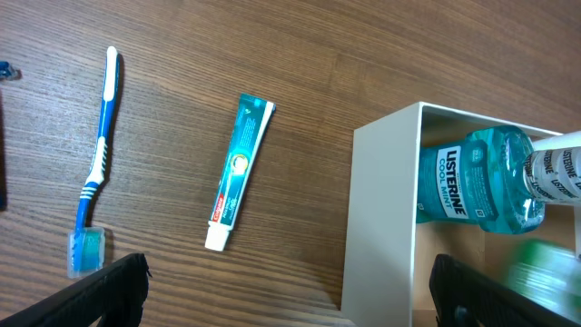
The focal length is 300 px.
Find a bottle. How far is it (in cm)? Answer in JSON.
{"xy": [488, 181], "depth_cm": 19.8}
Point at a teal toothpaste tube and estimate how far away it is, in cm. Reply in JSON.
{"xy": [255, 108], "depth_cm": 27.7}
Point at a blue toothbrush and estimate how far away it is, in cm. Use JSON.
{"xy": [85, 260], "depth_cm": 22.1}
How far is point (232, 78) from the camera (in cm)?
28.3
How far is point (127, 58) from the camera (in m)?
0.258
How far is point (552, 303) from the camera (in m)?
0.270
